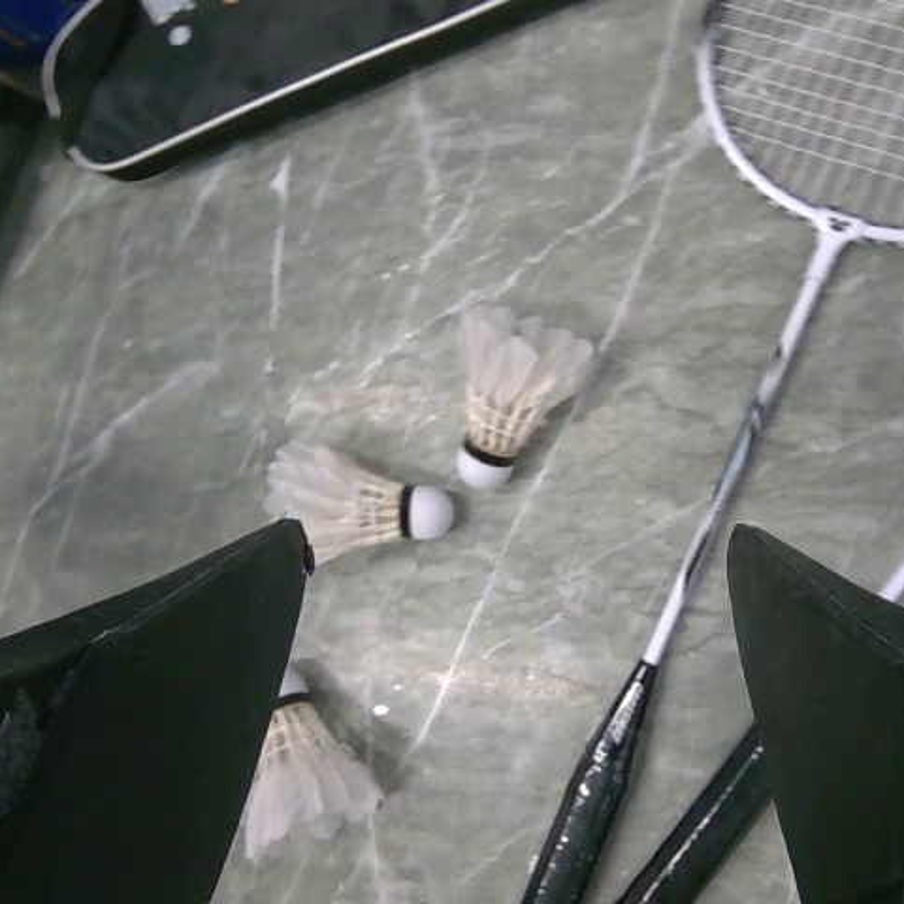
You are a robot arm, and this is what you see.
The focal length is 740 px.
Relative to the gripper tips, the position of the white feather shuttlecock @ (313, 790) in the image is lower.
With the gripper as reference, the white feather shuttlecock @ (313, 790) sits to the left.
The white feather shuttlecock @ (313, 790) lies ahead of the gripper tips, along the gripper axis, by 0.013m.
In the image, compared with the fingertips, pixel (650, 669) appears lower.
